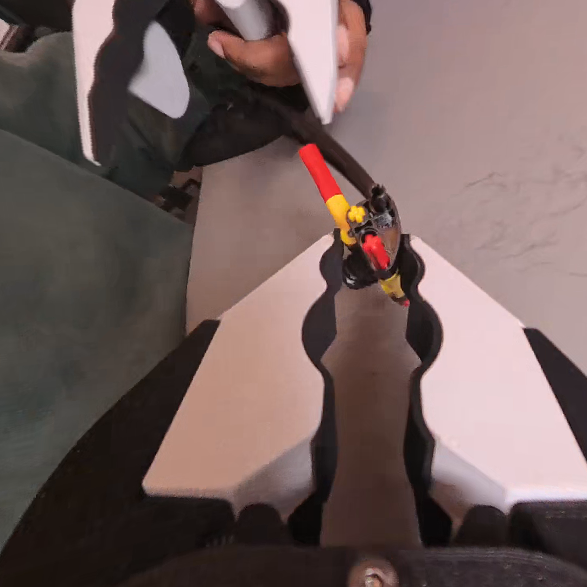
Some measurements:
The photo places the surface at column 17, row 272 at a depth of 28 cm.
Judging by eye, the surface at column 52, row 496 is 7 cm from the camera.
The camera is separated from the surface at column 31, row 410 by 25 cm.
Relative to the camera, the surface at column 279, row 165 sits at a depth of 32 cm.
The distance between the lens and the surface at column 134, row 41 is 19 cm.
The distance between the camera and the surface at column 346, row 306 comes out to 22 cm.
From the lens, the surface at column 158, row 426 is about 8 cm away.
